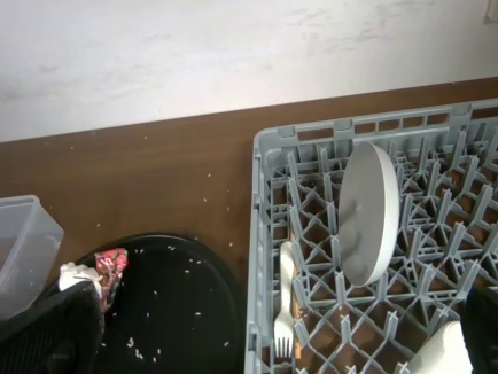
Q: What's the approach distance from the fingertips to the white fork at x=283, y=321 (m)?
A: 0.292 metres.
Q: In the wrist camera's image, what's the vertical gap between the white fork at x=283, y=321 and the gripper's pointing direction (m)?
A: 0.320 metres down.
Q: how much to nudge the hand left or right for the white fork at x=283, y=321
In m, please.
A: 0.008 metres to the right.
